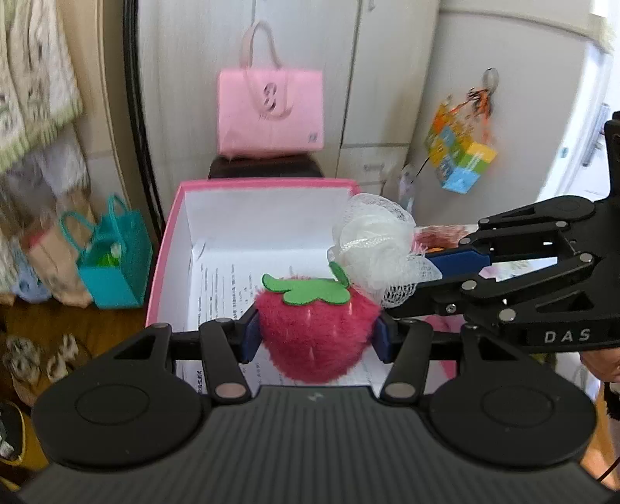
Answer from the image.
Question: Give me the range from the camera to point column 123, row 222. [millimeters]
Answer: Depth: 844 millimeters.

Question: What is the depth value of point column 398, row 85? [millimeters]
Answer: Maybe 978 millimeters.

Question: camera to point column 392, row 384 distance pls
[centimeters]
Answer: Around 6.2 centimeters.

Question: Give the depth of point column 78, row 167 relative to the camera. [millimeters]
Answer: Estimated at 776 millimeters.

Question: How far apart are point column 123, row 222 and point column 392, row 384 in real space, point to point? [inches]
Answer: It's about 40.8 inches.

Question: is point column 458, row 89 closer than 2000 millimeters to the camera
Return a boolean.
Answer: true

